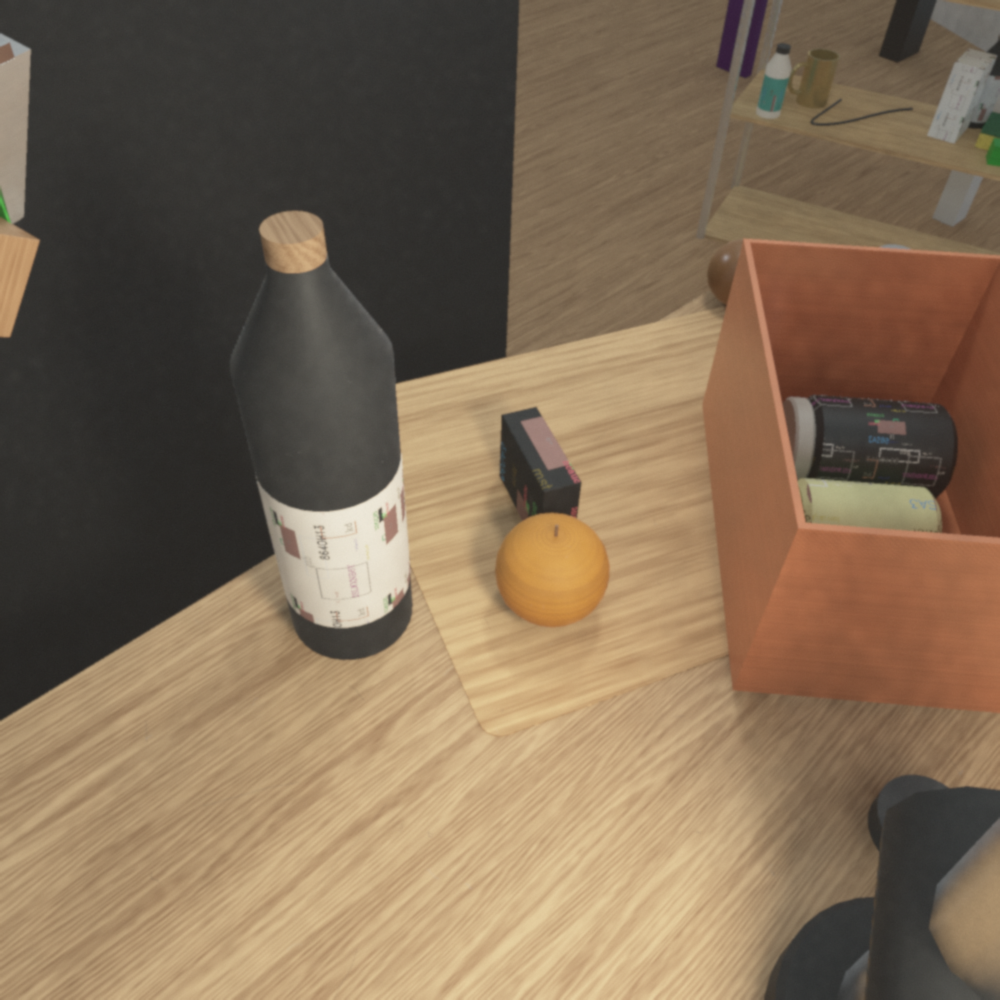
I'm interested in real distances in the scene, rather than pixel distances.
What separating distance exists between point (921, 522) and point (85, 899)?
59.5 centimetres

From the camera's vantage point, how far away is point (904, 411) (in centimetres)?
69.9

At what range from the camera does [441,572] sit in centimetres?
68.6

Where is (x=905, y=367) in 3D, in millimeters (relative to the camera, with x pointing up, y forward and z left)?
(113, 772, -347)

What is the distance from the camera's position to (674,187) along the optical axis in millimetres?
2444

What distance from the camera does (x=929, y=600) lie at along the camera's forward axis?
0.534m

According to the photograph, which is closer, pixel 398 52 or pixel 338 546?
pixel 338 546

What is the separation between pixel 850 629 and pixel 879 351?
306 millimetres

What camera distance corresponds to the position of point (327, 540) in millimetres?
537

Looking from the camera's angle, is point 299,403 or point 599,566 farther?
point 599,566

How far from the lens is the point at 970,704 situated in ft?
2.002

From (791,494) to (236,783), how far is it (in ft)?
1.256

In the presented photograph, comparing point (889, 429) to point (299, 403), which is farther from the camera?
point (889, 429)

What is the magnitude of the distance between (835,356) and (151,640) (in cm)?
59.2

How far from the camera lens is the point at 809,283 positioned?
720 millimetres

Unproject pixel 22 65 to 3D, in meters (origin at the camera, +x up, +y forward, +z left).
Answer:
(0.139, 0.288, 0.152)

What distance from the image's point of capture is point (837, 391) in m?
0.797
